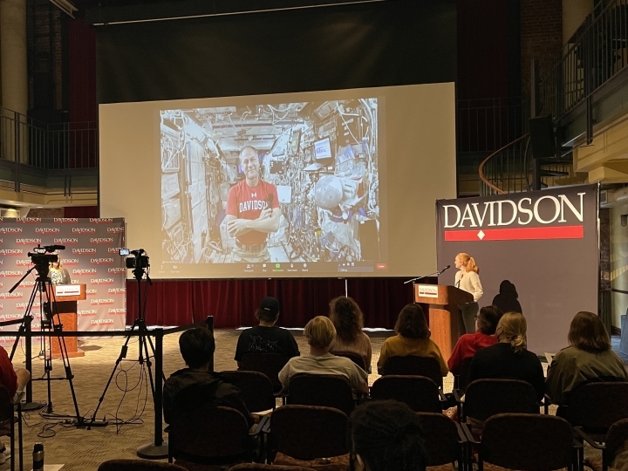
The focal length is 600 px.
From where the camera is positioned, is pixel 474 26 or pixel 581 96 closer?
pixel 581 96

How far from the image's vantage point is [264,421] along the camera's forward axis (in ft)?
10.3

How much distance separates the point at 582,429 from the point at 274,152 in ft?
20.0

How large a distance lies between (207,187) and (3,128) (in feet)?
15.5

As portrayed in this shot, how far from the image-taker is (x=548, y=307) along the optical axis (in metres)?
7.38

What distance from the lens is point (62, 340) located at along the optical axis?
5.66 m

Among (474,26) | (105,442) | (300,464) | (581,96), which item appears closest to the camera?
(300,464)

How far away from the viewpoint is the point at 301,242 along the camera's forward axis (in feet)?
28.6

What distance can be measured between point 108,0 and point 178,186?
559 cm

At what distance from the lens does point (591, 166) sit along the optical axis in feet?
23.6

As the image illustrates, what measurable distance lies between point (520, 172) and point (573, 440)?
24.7ft

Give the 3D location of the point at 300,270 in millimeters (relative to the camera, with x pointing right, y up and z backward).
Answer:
(-201, -515, -8733)

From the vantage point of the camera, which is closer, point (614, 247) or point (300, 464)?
point (300, 464)

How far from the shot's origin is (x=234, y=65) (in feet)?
30.9

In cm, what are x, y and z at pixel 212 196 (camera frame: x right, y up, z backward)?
(-152, 58, -886)

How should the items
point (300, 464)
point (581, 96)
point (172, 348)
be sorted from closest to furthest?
1. point (300, 464)
2. point (581, 96)
3. point (172, 348)

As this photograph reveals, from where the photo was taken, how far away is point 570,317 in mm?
7089

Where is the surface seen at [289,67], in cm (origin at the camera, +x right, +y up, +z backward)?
(-39, 263, -937)

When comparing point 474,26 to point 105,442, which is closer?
point 105,442

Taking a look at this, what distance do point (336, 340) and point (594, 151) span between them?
414 cm

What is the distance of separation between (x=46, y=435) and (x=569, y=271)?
19.1ft

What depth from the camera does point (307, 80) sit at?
933cm

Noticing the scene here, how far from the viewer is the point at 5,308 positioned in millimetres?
8867
